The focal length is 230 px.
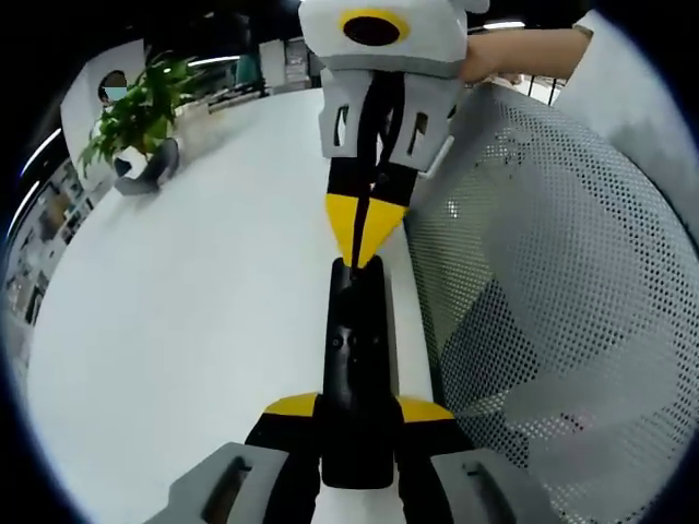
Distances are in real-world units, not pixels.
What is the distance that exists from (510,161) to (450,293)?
11.8 cm

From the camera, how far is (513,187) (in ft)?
0.44

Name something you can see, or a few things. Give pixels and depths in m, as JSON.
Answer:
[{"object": "white bench", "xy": [187, 305], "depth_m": 0.161}]

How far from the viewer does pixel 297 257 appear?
0.623 feet

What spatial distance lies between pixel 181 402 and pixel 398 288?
0.19 m

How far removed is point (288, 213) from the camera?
8.86 inches

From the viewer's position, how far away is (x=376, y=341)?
0.13m

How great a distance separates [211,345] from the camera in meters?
0.14

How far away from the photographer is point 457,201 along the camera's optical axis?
18.2 centimetres

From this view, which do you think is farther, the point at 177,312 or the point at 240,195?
the point at 240,195

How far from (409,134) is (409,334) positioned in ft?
0.40

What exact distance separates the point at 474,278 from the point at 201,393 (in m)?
0.22

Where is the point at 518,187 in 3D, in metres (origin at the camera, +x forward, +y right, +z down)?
(0.129, 0.114, -0.068)

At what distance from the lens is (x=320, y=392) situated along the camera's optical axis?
0.417 feet

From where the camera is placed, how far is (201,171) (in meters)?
0.32

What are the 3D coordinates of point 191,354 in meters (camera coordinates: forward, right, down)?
(0.136, -0.131, 0.056)

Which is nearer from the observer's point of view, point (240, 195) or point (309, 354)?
point (309, 354)

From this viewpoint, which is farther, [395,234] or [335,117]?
[395,234]
